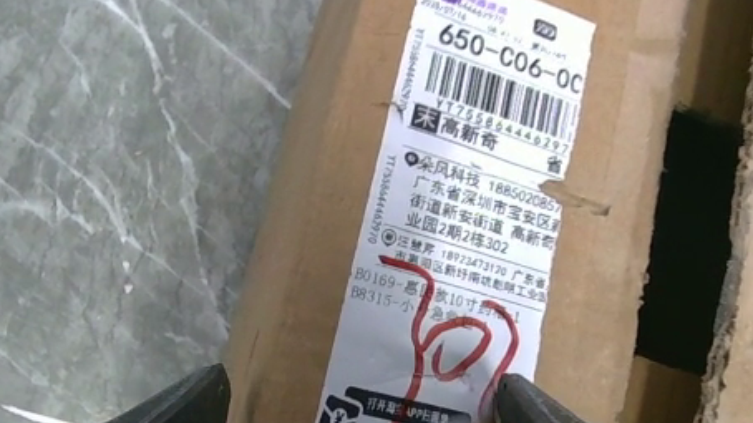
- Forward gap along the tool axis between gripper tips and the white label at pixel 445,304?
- 18 mm
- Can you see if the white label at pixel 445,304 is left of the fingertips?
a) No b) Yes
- a) No
